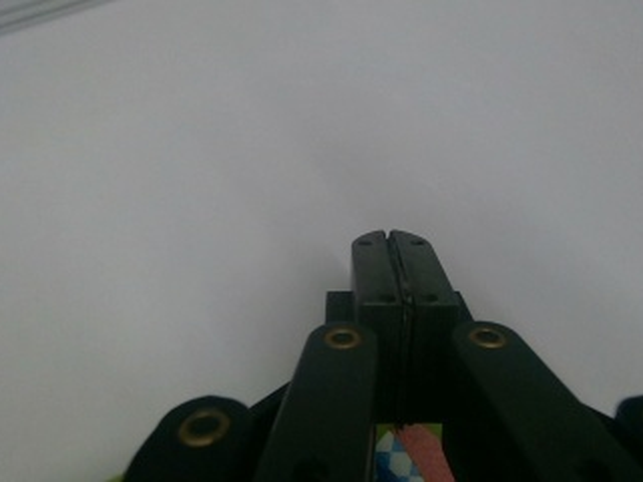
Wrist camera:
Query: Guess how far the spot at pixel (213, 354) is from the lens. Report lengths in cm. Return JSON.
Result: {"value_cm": 11.3}
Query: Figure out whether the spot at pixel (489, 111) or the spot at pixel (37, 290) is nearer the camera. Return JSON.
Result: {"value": "spot at pixel (37, 290)"}
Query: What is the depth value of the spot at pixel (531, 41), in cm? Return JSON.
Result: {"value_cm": 17.0}
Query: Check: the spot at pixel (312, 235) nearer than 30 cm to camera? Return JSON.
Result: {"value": true}
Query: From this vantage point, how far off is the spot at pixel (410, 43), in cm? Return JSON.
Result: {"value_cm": 16.5}
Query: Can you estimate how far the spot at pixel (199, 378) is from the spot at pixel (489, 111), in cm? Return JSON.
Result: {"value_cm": 12.8}
